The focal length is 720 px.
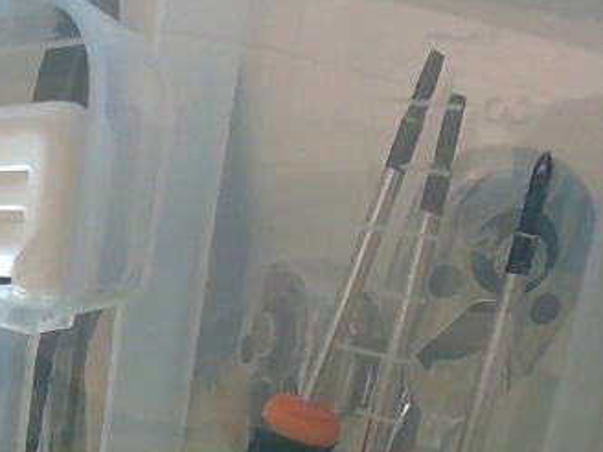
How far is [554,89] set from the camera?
16.9 cm

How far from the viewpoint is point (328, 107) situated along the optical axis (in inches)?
7.49

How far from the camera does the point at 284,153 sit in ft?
0.632

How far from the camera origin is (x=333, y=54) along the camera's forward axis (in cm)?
19.2

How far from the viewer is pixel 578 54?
6.59 inches

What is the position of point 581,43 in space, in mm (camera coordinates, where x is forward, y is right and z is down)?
(167, 63, -40)

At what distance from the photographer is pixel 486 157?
0.565 feet

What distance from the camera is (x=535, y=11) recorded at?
172mm

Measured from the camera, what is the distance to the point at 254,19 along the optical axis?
20.0 centimetres

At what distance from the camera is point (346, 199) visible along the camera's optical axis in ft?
0.607
